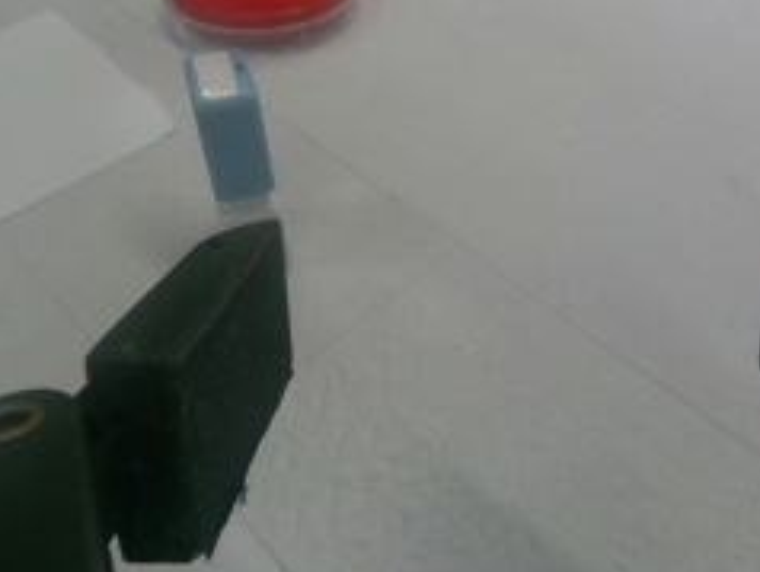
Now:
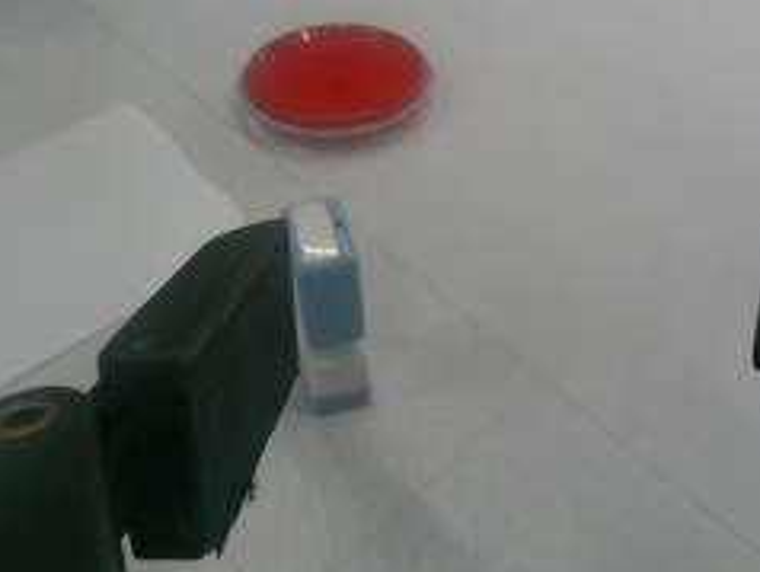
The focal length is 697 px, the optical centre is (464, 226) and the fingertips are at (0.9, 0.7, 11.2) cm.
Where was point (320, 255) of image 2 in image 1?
[219, 96]
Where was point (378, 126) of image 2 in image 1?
[302, 25]
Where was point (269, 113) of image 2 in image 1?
[192, 14]
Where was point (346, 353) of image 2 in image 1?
[256, 207]
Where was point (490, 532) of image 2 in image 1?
[401, 373]
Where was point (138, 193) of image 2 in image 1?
[61, 92]
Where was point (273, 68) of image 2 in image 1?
out of view
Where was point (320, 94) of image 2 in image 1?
out of view
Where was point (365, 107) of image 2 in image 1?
[289, 7]
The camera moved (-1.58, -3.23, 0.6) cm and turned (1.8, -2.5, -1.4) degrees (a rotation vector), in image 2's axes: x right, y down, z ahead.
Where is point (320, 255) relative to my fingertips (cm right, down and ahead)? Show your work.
Same point in image 1: (219, 96)
Lens distortion: small
Corrected for the turn = (219, 96) rotated by (-1.8, 2.5, 1.4) degrees = (257, 115)
Disparity in y = 115 - 255 = -140 px
Pixels from centre = 115 - 226 = -111 px
Depth = (focal length × move down - pixels from centre × move ahead) / disparity = (697 × (-3.23) - (-111) × 0.6) / (-140) = (-2251.31 - (-66.6)) / (-140) = -2184.71 / (-140) = 15.6 cm
Right of the camera = (x - centre x) × depth / focal length = (320 - 464) × 15.6 / 697 = -3.2 cm
Down from the camera = (y - centre y) × depth / focal length = (255 - 226) × 15.6 / 697 = 0.6 cm
From the fingertips = (right, down, depth) - fingertips = (-3.2, 0.6, 15.6) - (0.9, 0.7, 11.2) = (-4.1, -0.1, 4.4) cm
Between the fingers? no
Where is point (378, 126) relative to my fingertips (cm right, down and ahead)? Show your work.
Same point in image 1: (302, 25)
Lens distortion: small
Corrected for the turn = (302, 25) rotated by (-1.8, 2.5, 1.4) degrees = (340, 47)
Disparity in y = 47 - 126 = -79 px
Pixels from centre = 47 - 226 = -179 px
Depth = (focal length × move down - pixels from centre × move ahead) / disparity = (697 × (-3.23) - (-179) × 0.6) / (-79) = (-2251.31 - (-107.4)) / (-79) = -2143.91 / (-79) = 27.1 cm
Right of the camera = (x - centre x) × depth / focal length = (378 - 464) × 27.1 / 697 = -3.3 cm
Down from the camera = (y - centre y) × depth / focal length = (126 - 226) × 27.1 / 697 = -3.9 cm
From the fingertips = (right, down, depth) - fingertips = (-3.3, -3.9, 27.1) - (0.9, 0.7, 11.2) = (-4.2, -4.6, 15.9) cm
Between the fingers? no
